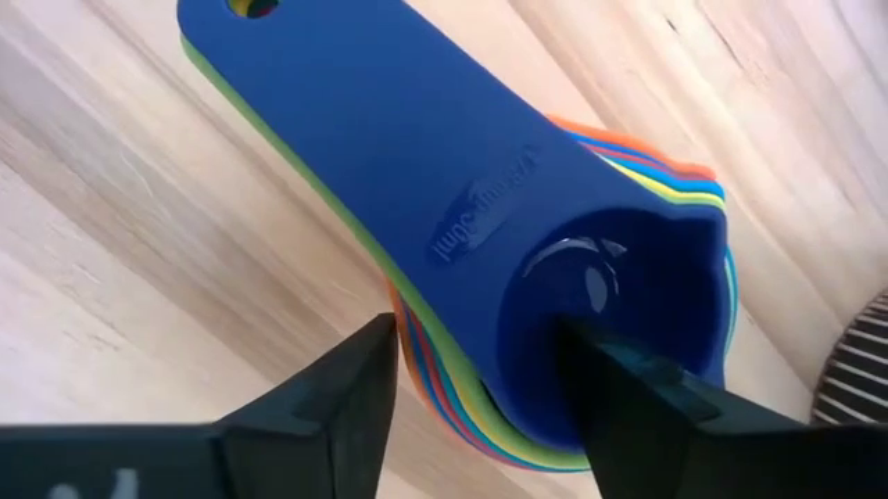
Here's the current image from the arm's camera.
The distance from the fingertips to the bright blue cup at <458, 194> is 4.6 centimetres.
